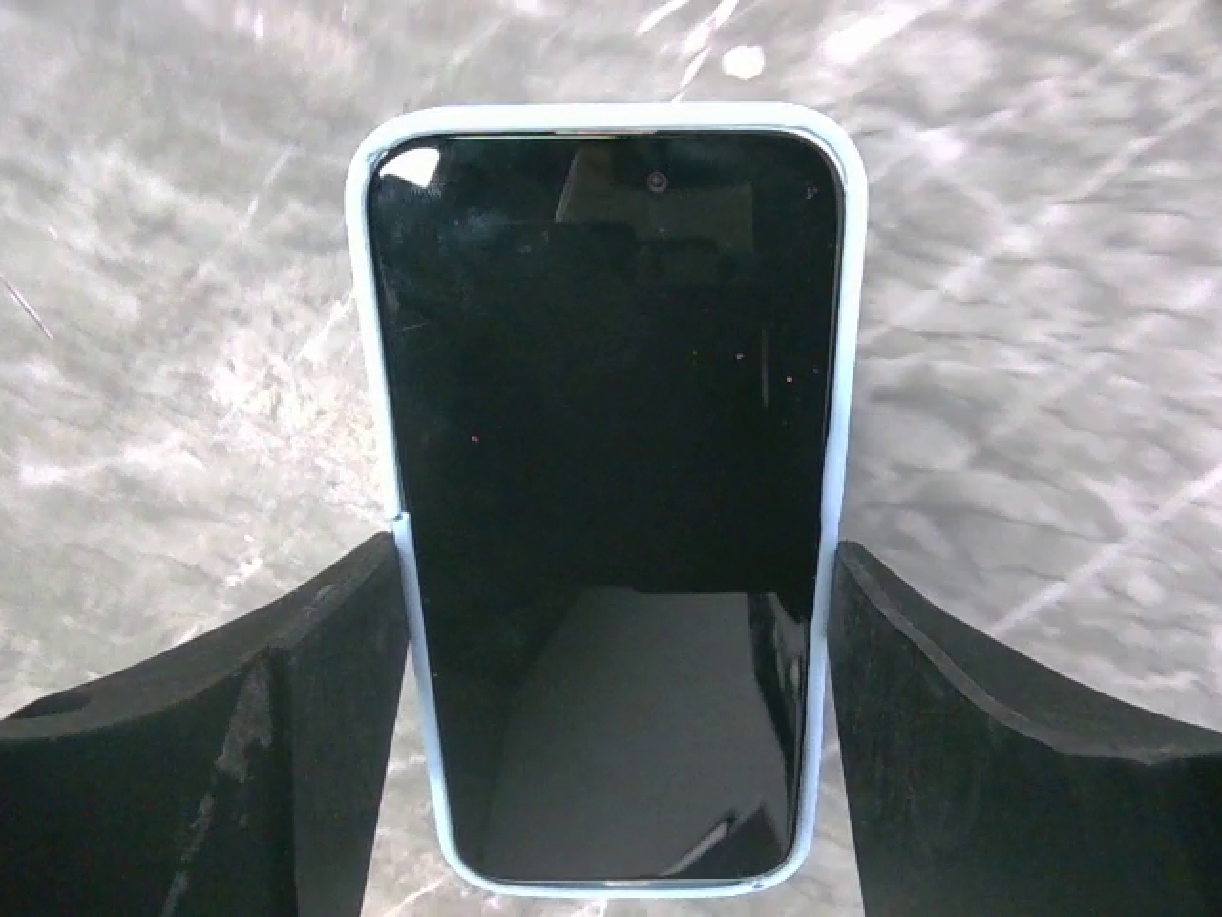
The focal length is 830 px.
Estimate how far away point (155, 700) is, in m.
0.08
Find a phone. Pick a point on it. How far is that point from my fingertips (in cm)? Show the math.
Where the fingertips would meet: pixel (622, 559), depth ≈ 14.9 cm
Phone: pixel (608, 249), depth ≈ 12.0 cm
Forward = object depth − fingertip depth = 12.0 − 14.9 = -2.9 cm
Right of the fingertips ≈ -0.1 cm
Down from the fingertips ≈ -4.8 cm
Total distance = √(forward² + right² + down²) = √((-2.9)² + (-0.1)² + (-4.8)²) = 5.6 cm
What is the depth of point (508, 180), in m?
0.12
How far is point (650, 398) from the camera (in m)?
0.13
